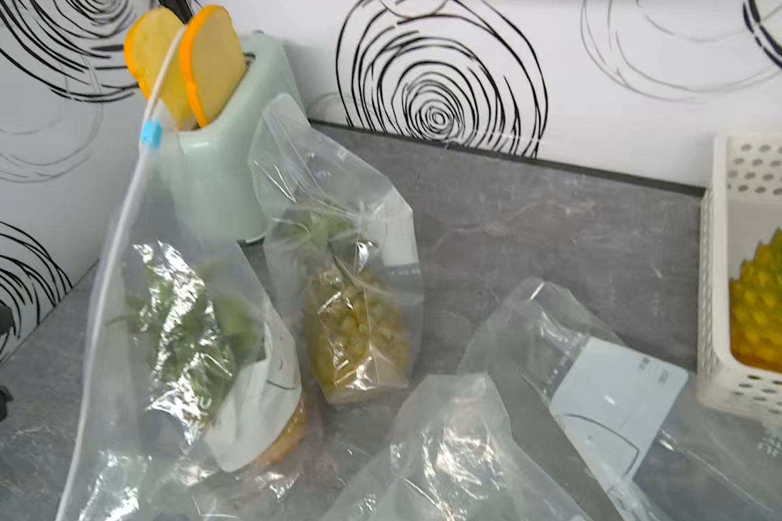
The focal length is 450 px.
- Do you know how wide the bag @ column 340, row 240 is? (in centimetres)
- 14.6 centimetres.
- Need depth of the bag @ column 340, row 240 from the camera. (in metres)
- 0.427 metres.
